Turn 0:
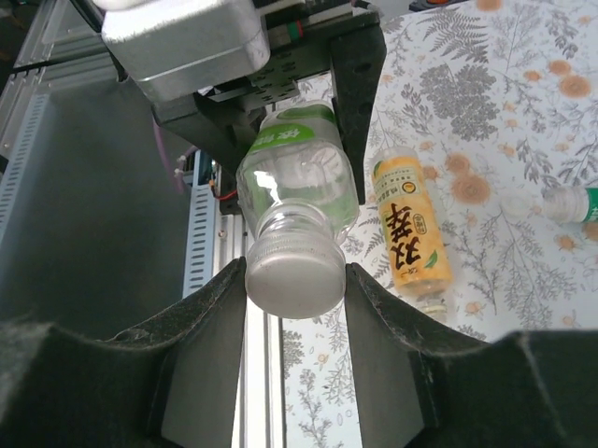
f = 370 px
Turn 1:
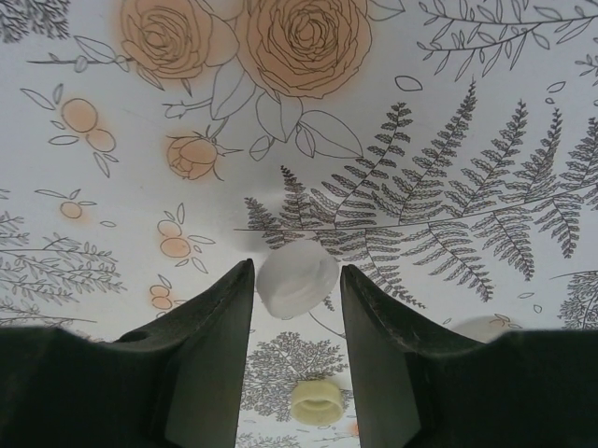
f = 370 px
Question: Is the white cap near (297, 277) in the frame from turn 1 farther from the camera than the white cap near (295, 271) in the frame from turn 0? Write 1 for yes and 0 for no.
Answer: 1

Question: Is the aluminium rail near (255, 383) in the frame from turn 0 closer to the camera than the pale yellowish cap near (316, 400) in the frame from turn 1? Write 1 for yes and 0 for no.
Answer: 0

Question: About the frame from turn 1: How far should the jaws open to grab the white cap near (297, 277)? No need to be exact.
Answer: 0.04 meters

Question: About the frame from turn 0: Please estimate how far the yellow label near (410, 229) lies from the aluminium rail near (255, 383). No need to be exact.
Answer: 0.25 meters

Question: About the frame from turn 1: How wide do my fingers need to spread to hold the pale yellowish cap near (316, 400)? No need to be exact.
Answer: 0.03 meters

